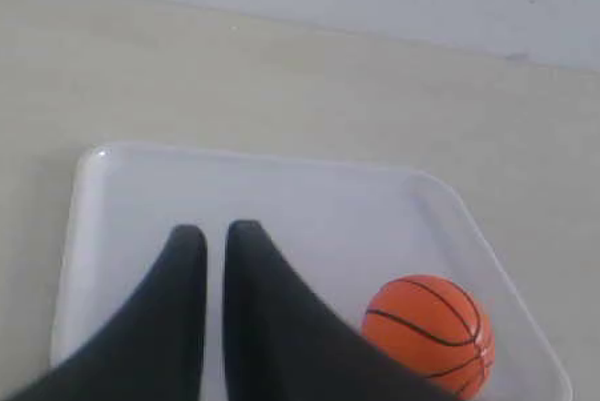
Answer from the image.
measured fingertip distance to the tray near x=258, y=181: 12.7 inches.
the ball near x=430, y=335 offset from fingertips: Right: 3.6 inches, down: 4.5 inches, forward: 5.4 inches.
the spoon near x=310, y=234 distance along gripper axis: Spoon not found.
